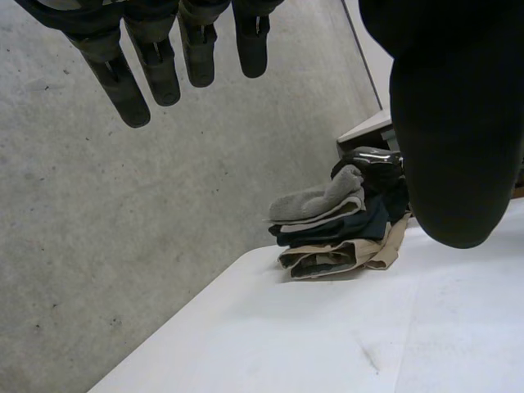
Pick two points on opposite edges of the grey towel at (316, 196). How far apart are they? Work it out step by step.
True size: about 18.1 cm
Edges: (270, 208), (360, 185)
Size in pixels = sqrt((360 - 270)^2 + (208 - 185)^2) = 93 px
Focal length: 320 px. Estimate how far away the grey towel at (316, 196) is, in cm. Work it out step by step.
Depth = focal length * true size / size in pixels = 320 * 18.1 / 93 = 62.3 cm
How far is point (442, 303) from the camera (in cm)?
41.1
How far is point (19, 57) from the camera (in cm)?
62.6
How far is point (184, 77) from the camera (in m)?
0.960
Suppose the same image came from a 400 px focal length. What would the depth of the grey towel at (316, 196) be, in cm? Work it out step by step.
Depth = focal length * true size / size in pixels = 400 * 18.1 / 93 = 77.8 cm
